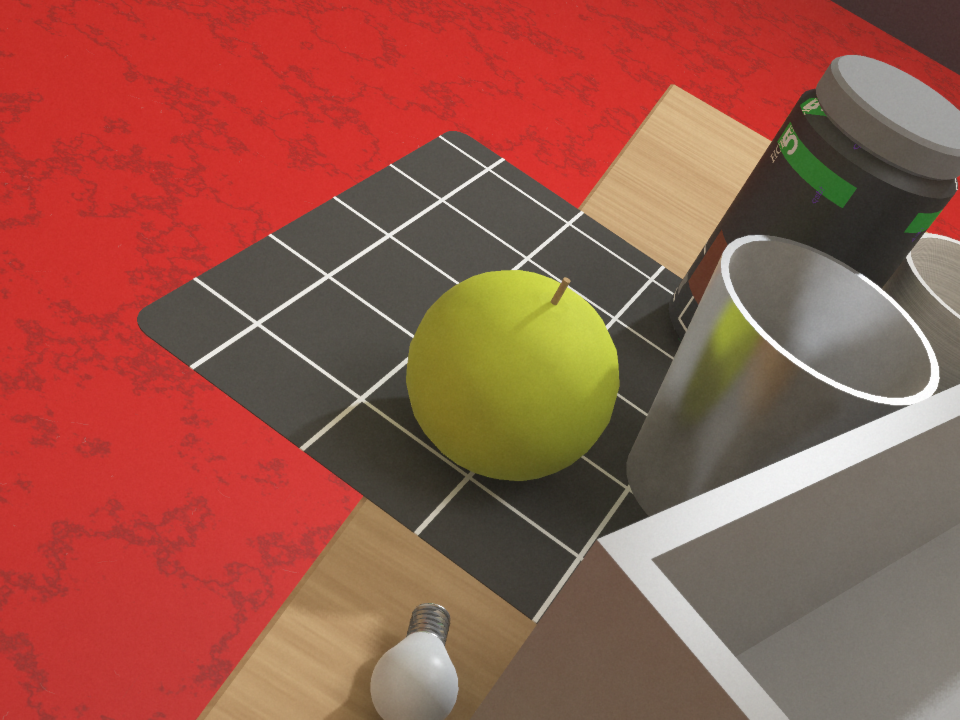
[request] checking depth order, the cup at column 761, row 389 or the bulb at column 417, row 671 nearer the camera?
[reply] The bulb
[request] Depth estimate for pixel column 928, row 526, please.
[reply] Roughly 49.1 centimetres
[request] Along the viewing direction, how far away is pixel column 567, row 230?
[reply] Roughly 59.8 centimetres
